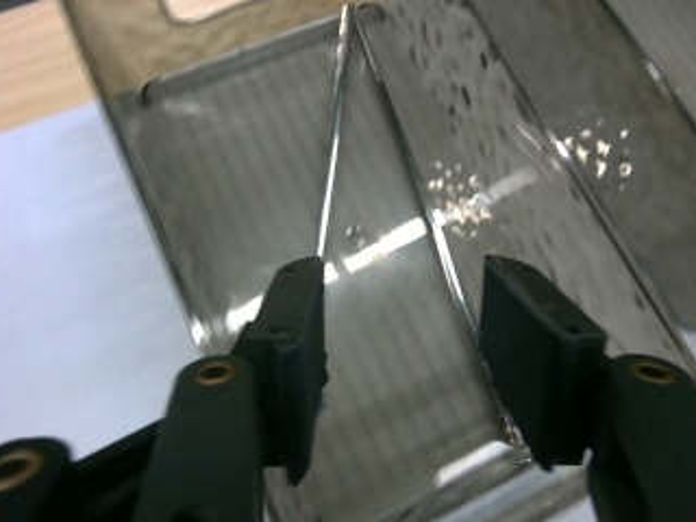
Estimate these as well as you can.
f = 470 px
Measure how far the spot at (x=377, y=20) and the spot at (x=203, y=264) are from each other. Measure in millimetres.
Around 175 millimetres.
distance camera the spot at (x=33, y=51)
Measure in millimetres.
Around 293 millimetres.
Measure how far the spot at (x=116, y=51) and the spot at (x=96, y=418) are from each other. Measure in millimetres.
Around 177 millimetres.
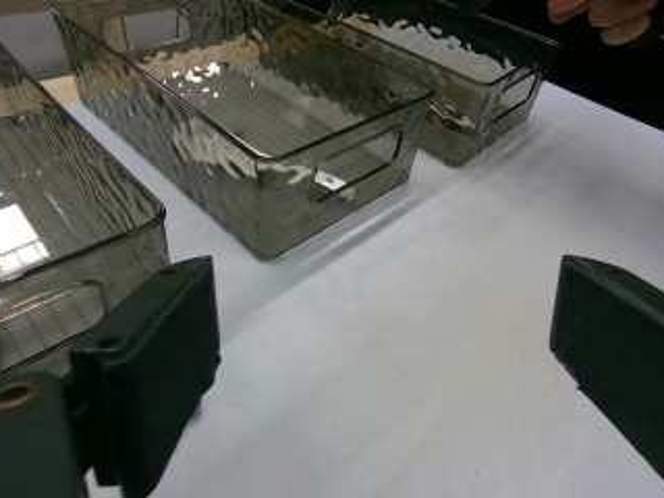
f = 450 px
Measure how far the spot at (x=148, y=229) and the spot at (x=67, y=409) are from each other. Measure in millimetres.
Around 132 millimetres.
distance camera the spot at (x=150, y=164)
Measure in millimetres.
Around 338 millimetres.
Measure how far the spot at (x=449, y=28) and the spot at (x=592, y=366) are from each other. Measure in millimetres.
Around 480 millimetres.
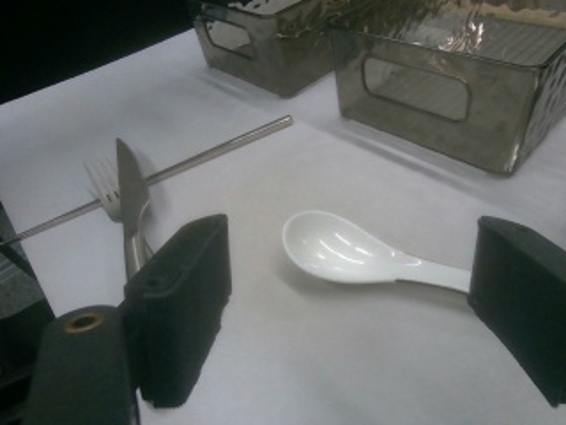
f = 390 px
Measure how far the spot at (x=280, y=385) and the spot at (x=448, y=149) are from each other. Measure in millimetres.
Around 189 millimetres.
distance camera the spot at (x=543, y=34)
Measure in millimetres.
Around 367 millimetres.
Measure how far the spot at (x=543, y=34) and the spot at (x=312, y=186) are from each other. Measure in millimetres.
Around 308 millimetres.
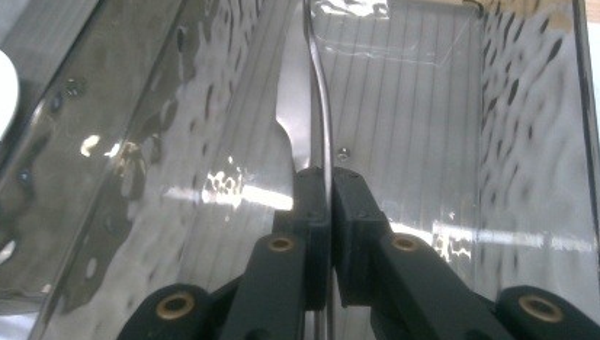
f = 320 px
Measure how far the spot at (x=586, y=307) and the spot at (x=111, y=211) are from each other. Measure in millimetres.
Around 153 millimetres.
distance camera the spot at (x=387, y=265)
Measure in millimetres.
Around 65 millimetres.
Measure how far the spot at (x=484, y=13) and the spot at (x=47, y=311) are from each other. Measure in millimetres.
Around 271 millimetres.
